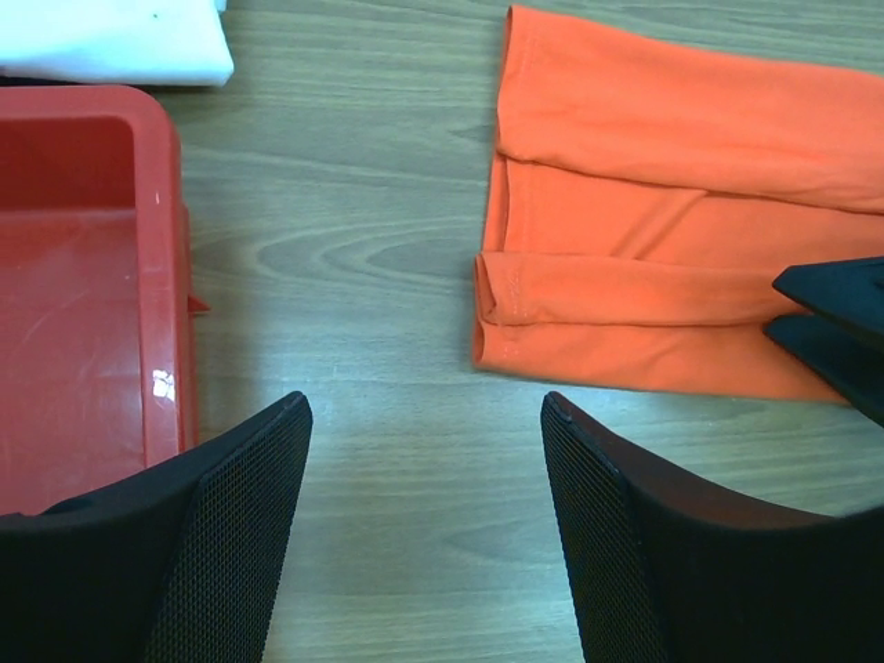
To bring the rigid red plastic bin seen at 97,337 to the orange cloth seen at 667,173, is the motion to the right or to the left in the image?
right
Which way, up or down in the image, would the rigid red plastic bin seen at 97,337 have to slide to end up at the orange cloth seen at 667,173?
up
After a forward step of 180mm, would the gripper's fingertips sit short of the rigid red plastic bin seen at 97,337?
no
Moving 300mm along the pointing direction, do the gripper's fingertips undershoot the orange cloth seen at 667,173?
no
